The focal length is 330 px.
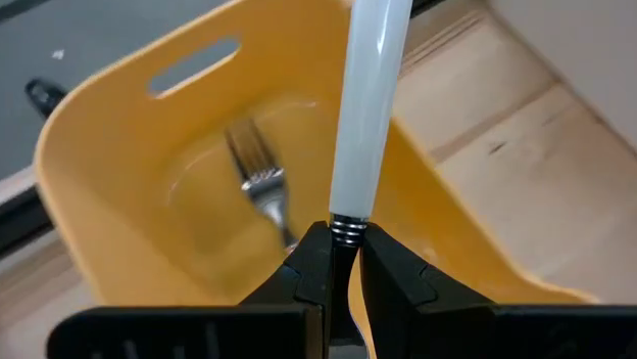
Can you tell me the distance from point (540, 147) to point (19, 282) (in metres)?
0.32

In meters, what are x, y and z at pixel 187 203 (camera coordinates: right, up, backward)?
(-0.077, -0.014, -0.193)

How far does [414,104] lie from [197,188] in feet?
0.48

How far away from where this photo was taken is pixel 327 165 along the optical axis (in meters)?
0.20

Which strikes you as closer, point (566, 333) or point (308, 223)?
point (566, 333)

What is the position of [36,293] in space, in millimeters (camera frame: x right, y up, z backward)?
(-162, -65, -186)

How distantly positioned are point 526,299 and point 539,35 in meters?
0.17

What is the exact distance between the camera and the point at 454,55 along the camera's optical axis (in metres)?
0.23

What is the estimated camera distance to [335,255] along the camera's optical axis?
0.306 ft

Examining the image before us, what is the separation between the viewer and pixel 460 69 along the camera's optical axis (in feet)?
0.73

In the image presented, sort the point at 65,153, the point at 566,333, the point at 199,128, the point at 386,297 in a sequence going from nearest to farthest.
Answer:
the point at 566,333
the point at 386,297
the point at 65,153
the point at 199,128

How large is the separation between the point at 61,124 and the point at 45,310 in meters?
0.12

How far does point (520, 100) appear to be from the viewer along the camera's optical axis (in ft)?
0.71

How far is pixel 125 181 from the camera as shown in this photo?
0.521 ft

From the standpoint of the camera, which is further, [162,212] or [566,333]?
[162,212]

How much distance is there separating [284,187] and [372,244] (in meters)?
0.11

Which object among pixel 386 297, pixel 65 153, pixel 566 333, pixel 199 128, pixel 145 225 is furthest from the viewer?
pixel 199 128

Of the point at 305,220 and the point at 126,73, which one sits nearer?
the point at 126,73

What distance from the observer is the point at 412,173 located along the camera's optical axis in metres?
0.17

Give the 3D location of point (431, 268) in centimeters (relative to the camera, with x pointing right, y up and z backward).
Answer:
(2.5, -2.0, -7.3)

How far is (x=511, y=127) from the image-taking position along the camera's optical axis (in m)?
0.21

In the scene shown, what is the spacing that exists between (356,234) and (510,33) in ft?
0.71

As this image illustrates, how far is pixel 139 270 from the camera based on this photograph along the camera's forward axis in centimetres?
13.7
